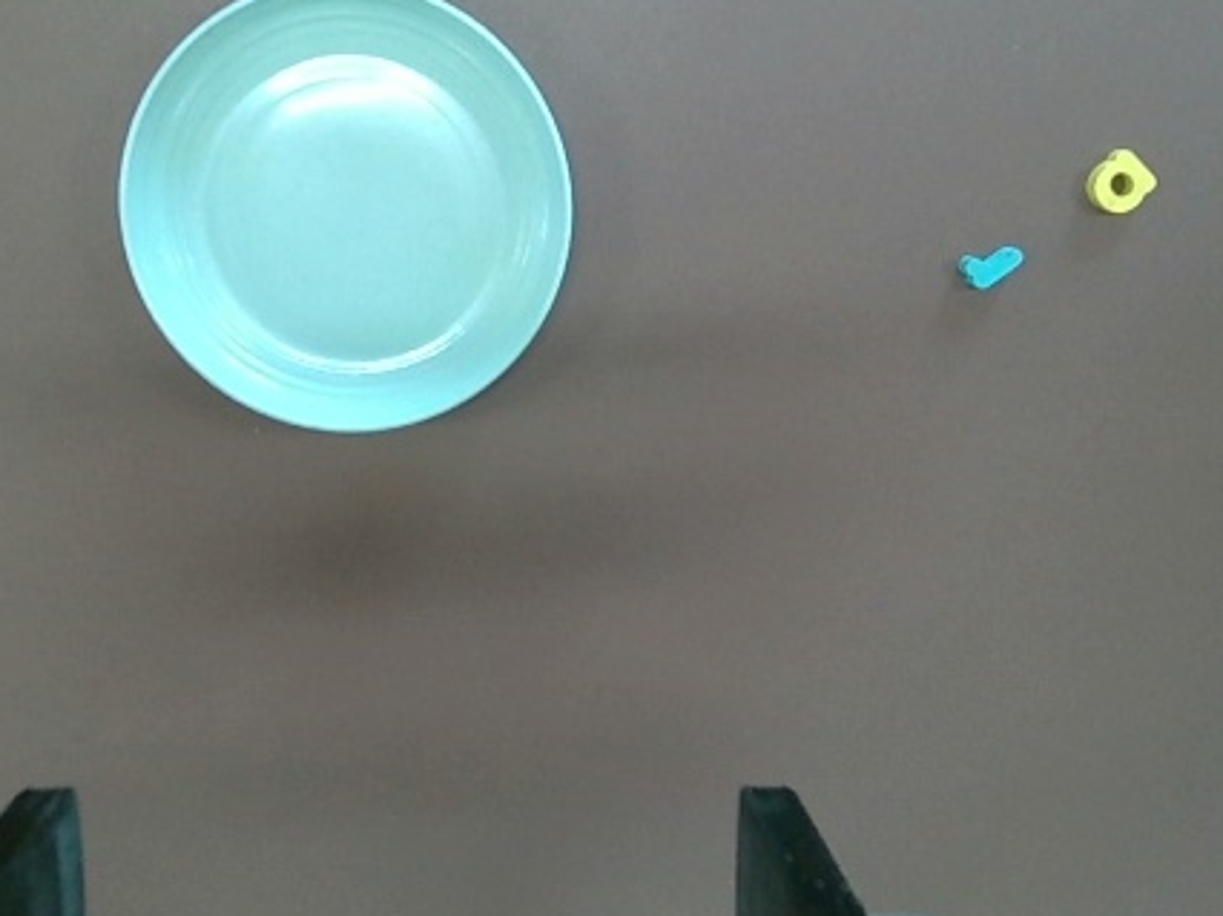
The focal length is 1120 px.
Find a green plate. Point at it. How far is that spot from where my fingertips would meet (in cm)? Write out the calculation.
Where the fingertips would meet: pixel (412, 812), depth ~ 16.4 cm
Green plate: pixel (343, 193), depth ~ 50.2 cm
Forward = object depth - fingertip depth = 50.2 - 16.4 = 33.8 cm
Right of the fingertips ~ -5.3 cm
Down from the fingertips ~ -15.1 cm
Total distance = sqrt(forward**2 + right**2 + down**2) = sqrt(33.8**2 + (-5.3)**2 + (-15.1)**2) = 37.4 cm
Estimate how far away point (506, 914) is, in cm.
59.4
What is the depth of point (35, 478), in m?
0.536
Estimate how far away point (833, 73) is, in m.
0.498
